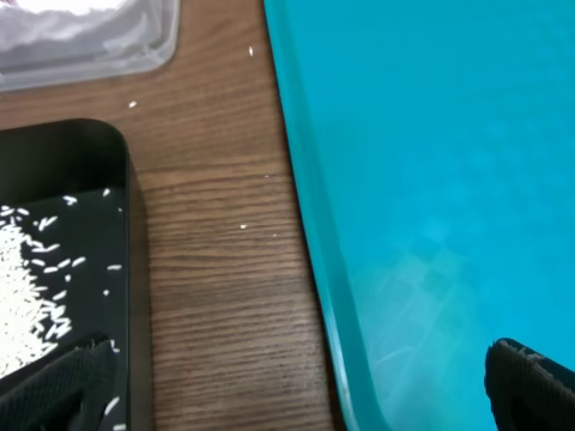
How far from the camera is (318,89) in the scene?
0.232 m

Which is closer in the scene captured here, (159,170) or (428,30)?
(159,170)

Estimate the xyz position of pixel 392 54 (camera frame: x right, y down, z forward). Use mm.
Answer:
(67, -103, 244)

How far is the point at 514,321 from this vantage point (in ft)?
0.529

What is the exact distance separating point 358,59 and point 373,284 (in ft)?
0.485

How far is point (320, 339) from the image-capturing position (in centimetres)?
16.5

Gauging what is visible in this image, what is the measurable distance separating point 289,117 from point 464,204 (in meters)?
0.100

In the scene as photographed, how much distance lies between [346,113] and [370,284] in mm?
102

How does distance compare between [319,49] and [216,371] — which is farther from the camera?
[319,49]

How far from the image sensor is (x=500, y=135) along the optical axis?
20.9 cm

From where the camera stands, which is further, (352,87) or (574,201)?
(352,87)

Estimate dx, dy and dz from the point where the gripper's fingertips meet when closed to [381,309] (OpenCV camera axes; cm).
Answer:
(3.8, 0.7, 7.3)

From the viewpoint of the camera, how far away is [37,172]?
0.189 m

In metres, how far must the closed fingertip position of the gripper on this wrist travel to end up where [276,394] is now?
0.072

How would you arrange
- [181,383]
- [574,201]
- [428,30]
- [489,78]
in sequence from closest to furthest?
1. [181,383]
2. [574,201]
3. [489,78]
4. [428,30]

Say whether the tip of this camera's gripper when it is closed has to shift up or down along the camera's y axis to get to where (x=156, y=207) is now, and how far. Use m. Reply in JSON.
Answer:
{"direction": "up", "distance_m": 0.038}

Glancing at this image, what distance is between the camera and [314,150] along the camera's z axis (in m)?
0.209

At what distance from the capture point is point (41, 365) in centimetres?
7.5

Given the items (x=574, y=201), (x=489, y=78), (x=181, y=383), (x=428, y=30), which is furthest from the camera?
(x=428, y=30)

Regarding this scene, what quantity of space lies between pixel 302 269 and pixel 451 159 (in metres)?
0.099

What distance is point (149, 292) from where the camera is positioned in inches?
7.01

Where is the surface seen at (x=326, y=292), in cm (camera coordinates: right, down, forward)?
(1.6, 3.2, 16.0)

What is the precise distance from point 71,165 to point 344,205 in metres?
0.133

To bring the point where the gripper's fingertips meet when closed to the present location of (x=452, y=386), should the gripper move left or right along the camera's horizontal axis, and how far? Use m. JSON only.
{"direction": "right", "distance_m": 0.063}

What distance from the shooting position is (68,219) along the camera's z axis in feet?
0.639

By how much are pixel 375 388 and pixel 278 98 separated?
0.544 feet

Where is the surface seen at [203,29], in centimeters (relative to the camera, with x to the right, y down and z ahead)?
(-5.7, -12.7, 26.7)
